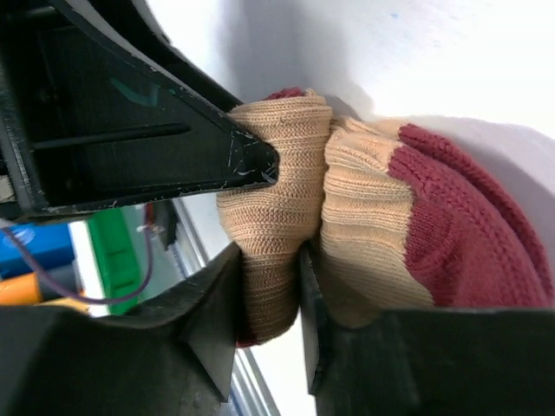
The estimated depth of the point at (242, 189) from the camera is 12 centimeters.
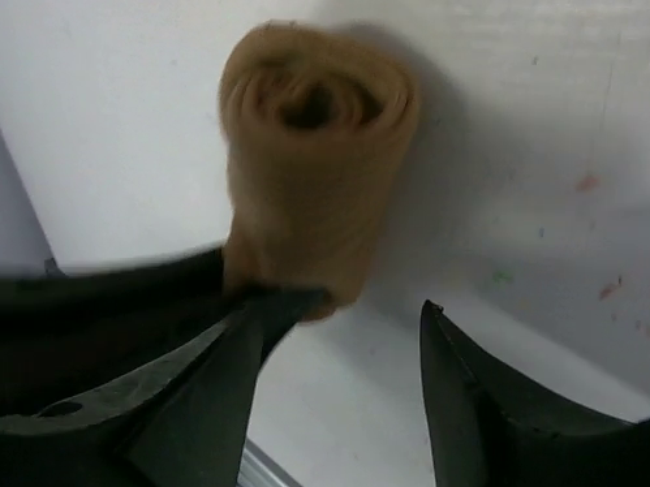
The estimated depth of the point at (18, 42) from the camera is 39 centimeters.
